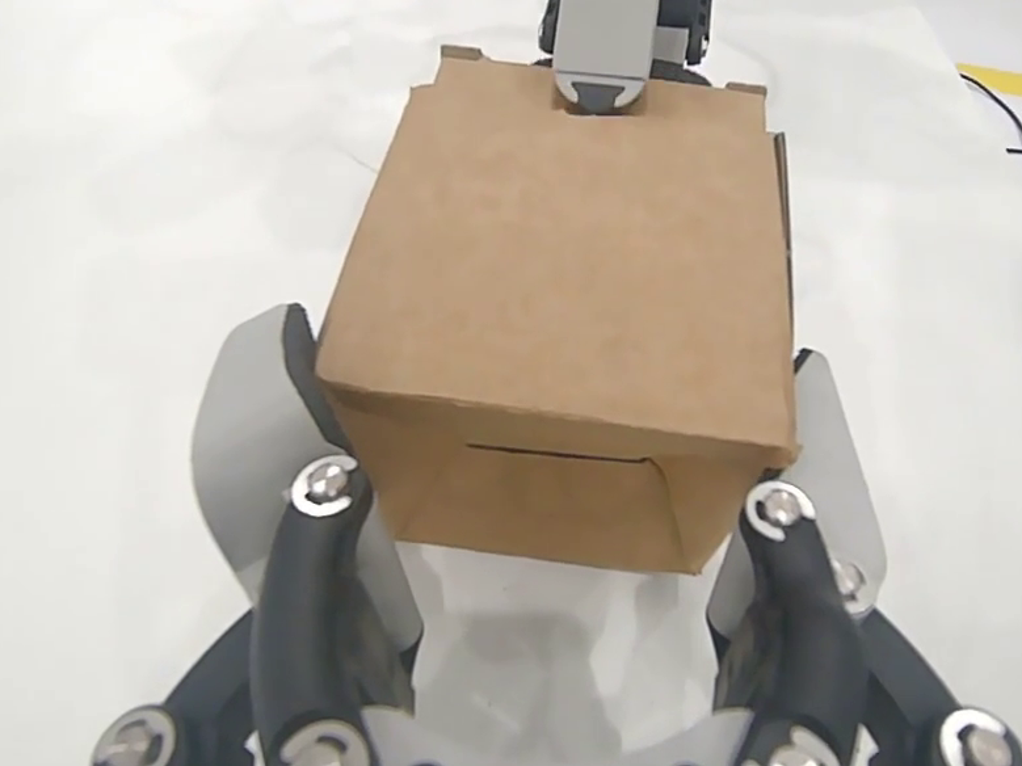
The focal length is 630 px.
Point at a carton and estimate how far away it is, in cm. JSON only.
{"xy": [575, 283], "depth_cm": 10.8}
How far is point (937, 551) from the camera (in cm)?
18.6
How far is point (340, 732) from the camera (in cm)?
6.2
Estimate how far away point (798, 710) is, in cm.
6.6
